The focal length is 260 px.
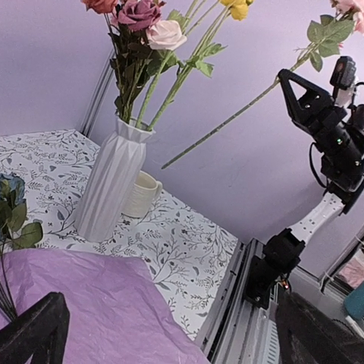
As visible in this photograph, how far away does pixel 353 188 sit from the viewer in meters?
0.400

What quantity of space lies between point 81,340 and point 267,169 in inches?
25.79

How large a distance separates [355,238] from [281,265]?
35.9 centimetres

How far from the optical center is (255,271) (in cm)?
60.2

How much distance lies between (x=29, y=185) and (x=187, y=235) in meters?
0.406

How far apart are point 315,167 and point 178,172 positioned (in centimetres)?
43.3

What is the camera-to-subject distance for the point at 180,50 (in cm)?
76.2

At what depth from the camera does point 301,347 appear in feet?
0.246

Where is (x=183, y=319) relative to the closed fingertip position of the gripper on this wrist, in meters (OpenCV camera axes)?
(0.007, 0.189, 0.314)

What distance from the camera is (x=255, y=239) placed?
810 millimetres

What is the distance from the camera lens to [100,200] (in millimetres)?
429

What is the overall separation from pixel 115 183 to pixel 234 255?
1.336 ft

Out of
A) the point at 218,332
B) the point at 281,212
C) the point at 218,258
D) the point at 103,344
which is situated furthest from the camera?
the point at 281,212

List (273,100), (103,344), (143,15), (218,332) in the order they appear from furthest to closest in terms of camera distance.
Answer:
1. (273,100)
2. (218,332)
3. (103,344)
4. (143,15)

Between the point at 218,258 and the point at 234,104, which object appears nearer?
the point at 218,258

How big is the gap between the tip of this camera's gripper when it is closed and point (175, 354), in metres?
0.309

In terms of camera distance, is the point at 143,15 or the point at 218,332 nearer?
the point at 143,15

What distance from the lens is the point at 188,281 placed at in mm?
505

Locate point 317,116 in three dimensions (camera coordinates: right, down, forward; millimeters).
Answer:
(199, -95, 337)

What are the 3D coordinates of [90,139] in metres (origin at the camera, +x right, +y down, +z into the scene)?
(-0.353, -0.163, 0.949)

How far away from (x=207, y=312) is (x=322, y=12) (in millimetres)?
840

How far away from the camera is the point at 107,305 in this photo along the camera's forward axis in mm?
355

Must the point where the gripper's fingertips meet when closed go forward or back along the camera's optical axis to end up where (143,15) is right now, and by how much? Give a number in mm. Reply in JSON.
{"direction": "forward", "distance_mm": 171}

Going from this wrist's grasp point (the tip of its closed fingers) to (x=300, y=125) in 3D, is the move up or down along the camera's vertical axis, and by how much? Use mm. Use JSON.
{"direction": "up", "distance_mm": 134}

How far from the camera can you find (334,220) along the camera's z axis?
70.7 centimetres

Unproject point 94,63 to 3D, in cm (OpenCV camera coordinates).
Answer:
(-29.8, -40.7, 78.8)
